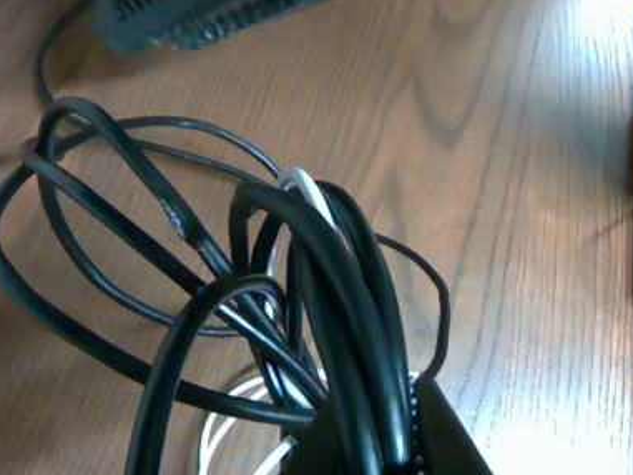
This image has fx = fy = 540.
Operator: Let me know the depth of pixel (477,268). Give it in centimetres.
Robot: 34.4 centimeters
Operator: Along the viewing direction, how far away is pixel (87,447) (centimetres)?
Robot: 27.4 centimeters
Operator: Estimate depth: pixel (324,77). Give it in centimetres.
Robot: 37.0 centimeters
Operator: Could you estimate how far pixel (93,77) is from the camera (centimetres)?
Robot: 33.8 centimeters
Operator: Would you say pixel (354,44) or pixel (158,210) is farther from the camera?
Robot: pixel (354,44)
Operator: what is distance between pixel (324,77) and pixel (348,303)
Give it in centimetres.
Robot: 31.5 centimeters
